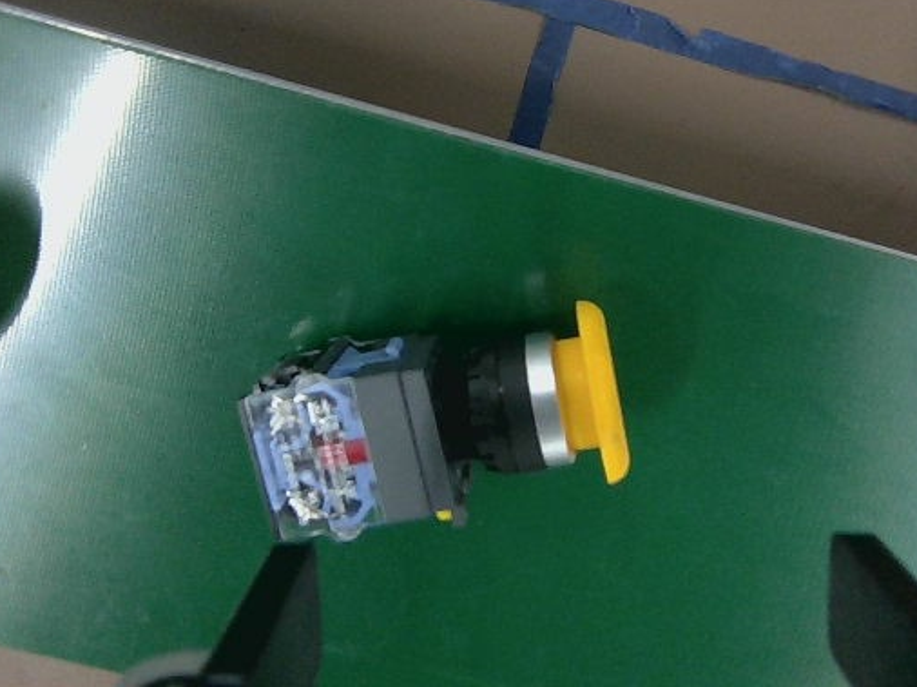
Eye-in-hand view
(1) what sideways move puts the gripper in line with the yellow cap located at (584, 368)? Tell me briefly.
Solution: Around 0.4 centimeters to the right.
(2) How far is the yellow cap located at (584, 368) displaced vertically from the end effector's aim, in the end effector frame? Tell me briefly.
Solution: That's 3.3 centimeters up, gripper frame.
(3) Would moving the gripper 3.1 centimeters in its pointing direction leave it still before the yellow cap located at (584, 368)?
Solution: No
